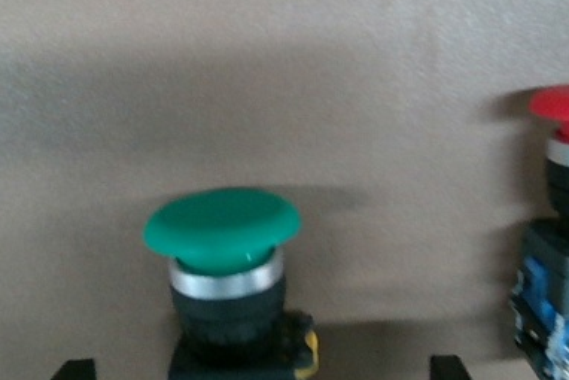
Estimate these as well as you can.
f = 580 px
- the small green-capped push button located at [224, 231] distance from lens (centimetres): 14
